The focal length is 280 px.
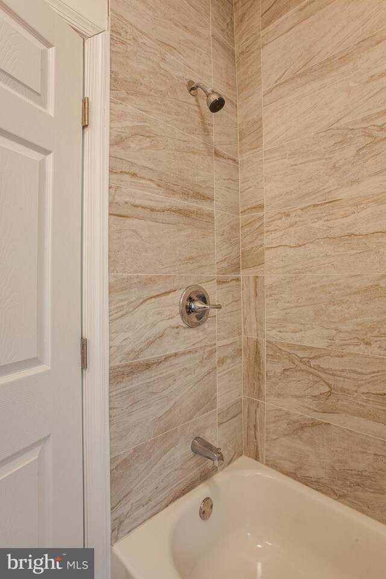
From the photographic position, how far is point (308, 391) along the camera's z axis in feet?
4.01

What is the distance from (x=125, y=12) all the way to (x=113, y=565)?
185cm

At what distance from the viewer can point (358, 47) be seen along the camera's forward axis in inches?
42.4

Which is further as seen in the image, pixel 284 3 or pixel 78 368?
pixel 284 3

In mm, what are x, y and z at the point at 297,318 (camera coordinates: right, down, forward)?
(463, 127, 1254)

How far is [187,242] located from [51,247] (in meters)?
0.53

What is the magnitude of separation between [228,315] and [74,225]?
81 centimetres

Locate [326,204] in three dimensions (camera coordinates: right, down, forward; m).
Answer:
(0.55, -0.35, 1.16)

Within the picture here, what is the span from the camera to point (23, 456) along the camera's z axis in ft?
2.44

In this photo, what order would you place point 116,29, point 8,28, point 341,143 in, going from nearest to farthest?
point 8,28 < point 116,29 < point 341,143

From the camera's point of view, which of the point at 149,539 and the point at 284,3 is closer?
the point at 149,539

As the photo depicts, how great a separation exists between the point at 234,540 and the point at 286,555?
0.21 m

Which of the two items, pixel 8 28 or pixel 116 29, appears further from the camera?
pixel 116 29

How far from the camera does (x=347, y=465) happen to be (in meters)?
1.12

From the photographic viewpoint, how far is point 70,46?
0.86m

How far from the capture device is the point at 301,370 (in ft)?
4.08

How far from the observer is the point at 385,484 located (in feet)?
3.41

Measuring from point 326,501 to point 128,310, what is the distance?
1.10 meters

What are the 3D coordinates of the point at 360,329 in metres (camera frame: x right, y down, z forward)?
(0.64, 0.15, 1.09)

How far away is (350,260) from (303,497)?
3.28 ft

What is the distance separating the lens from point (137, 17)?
1.01 m

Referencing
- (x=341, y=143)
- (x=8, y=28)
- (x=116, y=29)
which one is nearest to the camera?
(x=8, y=28)

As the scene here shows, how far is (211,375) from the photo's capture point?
1.29 m
